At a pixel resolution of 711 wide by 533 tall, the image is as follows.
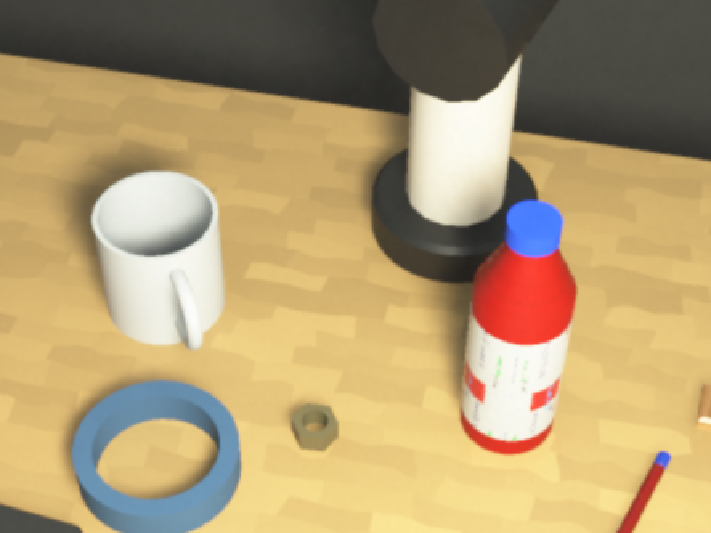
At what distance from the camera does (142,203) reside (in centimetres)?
96.9

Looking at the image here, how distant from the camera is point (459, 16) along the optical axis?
0.846 meters

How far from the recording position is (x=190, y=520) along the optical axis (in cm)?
85.6

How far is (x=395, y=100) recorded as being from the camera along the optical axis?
1.450 meters

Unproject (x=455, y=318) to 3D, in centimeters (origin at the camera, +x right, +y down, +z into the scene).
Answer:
(6.6, 3.4, 97.9)

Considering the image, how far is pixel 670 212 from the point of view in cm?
104.9

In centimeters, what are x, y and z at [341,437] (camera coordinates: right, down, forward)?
(-0.9, 10.6, 91.2)

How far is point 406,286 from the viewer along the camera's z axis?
39.29 inches

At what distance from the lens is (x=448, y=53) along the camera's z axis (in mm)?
868

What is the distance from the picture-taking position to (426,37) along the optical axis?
0.868m

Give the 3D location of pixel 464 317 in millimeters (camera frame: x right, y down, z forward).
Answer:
(72, 33, 980)

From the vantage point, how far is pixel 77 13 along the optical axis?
1457 mm
